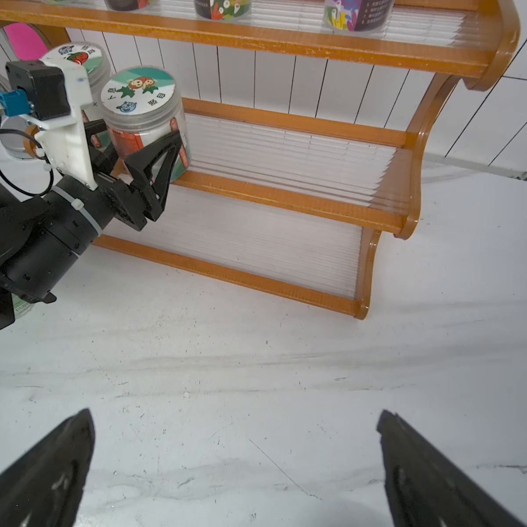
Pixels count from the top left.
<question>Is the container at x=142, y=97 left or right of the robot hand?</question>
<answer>left</answer>
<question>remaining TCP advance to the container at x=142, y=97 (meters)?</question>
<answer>0.268 meters</answer>
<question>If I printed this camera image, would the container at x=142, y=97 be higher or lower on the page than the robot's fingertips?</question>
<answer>higher</answer>
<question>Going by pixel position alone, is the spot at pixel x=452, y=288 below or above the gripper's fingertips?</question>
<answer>above</answer>
